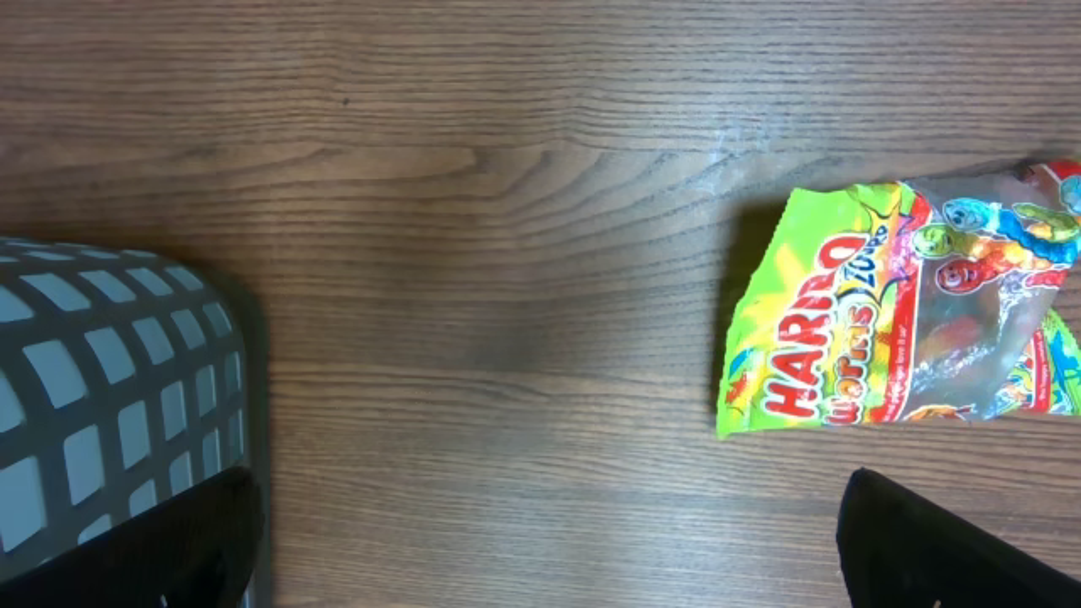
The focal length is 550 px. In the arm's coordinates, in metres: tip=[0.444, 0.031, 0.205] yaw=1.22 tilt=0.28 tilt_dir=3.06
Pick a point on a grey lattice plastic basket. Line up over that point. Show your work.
Grey lattice plastic basket: pixel (125, 379)
Spot straight below the gripper: (569, 297)
Gap right in the picture ~ -0.157 m
Gap up in the picture ~ -0.014 m
Picture right, in the arm's axes = (cos(yaw), sin(yaw)) = (cos(1.22), sin(1.22)) = (0.344, 0.939)
Picture up, in the arm's axes = (-sin(yaw), cos(yaw)) = (-0.939, 0.344)
Move = gap right * picture right + gap up * picture up = -0.157 * (0.344, 0.939) + (-0.014) * (-0.939, 0.344) = (-0.041, -0.152) m
New position = tip + move = (0.444, 0.031) + (-0.041, -0.152) = (0.403, -0.121) m
Distance to move = sqrt((-0.041)**2 + (-0.152)**2) = 0.157 m
Lined up before the move (within 0.02 m)? 0.157 >= 0.02, so no
